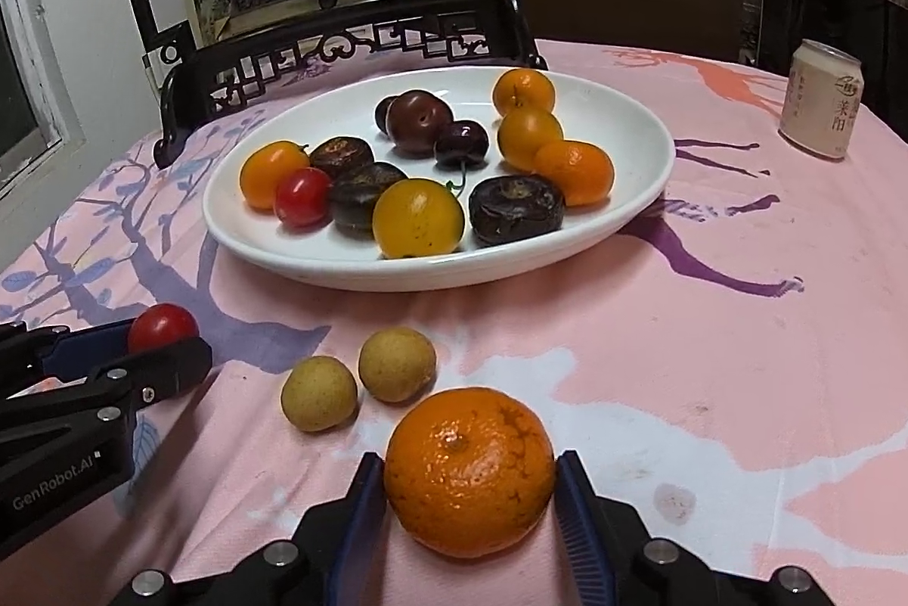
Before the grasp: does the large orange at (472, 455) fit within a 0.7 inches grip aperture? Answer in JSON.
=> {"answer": false}
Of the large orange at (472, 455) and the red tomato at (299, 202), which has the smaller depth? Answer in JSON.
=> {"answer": "large orange"}
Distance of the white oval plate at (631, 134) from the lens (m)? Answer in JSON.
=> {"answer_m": 0.238}
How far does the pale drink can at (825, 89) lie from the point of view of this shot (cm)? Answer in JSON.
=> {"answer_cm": 23.3}
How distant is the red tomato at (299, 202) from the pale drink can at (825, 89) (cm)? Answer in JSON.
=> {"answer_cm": 36.9}
